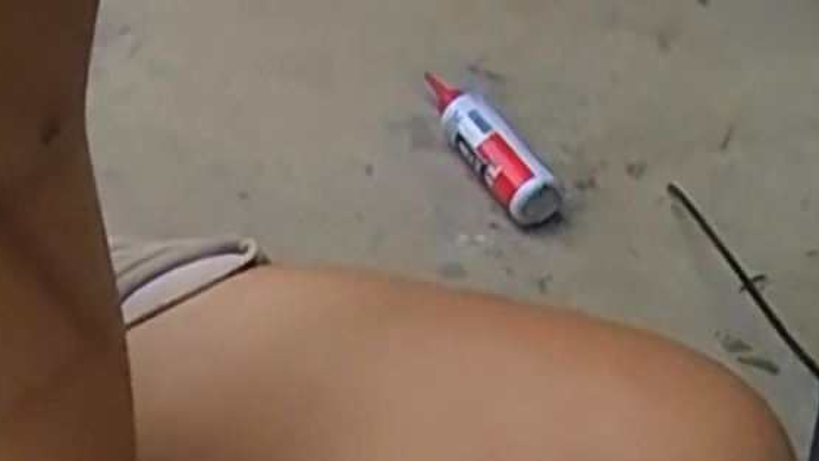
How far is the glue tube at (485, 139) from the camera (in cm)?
80.8
